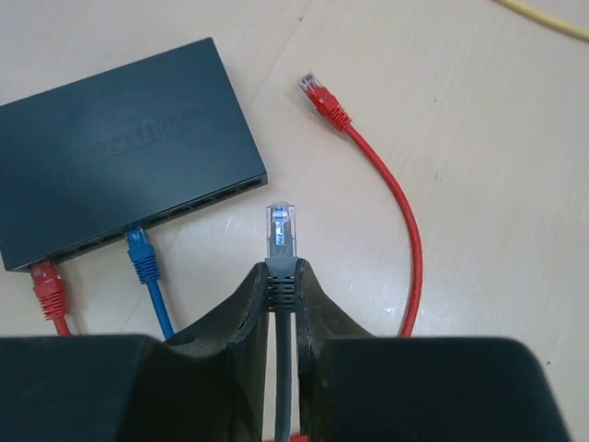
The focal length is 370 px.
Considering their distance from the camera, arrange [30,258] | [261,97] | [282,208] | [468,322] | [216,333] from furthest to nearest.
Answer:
[261,97] → [468,322] → [30,258] → [282,208] → [216,333]

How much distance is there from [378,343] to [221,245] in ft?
0.691

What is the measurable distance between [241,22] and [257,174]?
12.8 centimetres

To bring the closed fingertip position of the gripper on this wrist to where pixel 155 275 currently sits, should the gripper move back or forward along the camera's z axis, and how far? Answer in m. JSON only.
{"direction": "forward", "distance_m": 0.068}

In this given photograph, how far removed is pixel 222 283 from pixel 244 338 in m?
0.162

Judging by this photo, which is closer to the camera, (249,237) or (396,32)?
(249,237)

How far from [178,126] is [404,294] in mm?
179

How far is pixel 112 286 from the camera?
22.8cm

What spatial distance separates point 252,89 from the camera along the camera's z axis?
0.258m

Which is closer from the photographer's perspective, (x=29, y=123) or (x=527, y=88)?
(x=29, y=123)

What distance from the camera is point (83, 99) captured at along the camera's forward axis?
0.733ft

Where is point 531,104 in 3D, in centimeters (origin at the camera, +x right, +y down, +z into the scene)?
(17.5, -8.9, 26.8)

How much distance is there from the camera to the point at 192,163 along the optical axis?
0.725ft

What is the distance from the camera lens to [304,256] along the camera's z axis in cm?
23.9

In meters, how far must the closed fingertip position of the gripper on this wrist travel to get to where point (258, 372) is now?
0.057

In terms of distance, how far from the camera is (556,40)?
0.915 feet

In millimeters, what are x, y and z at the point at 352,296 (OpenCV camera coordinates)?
(37, 47, 235)

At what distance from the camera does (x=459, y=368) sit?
3.2 cm

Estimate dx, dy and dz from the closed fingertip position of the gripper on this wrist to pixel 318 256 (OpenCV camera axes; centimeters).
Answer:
(2.0, 0.2, 9.0)

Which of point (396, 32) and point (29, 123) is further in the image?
point (396, 32)

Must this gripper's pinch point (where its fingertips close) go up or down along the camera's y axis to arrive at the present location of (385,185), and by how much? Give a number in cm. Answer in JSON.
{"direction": "up", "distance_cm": 4.5}

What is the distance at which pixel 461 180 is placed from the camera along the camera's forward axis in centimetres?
25.4

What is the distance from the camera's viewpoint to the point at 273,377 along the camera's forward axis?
0.734 feet

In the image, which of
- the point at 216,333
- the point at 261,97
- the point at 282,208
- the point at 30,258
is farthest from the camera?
the point at 261,97

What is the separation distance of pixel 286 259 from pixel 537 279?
0.645 feet

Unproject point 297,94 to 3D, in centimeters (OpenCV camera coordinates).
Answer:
(0.1, -9.2, 25.9)

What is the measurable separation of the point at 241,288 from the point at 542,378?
0.090 m
